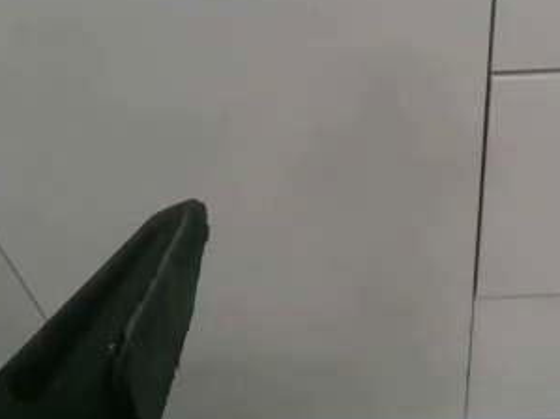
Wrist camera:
is point 17,270 behind point 345,86 depth-wise
(yes/no) -> Yes.
Assess if point 184,186 is at a larger distance from the camera than point 471,339. (yes/no) -> No.
Between point 17,270 and point 25,154, how far is it? Write numbers in words. -> Eleven centimetres.
Which has the larger distance to the camera, point 90,126 or point 412,332? -> Point 412,332.
How far is point 412,332 away from point 184,186? Write numbers in words. -> Twenty-one centimetres.
Find the depth of point 25,154. Write numbers in words. -> Forty-two centimetres.
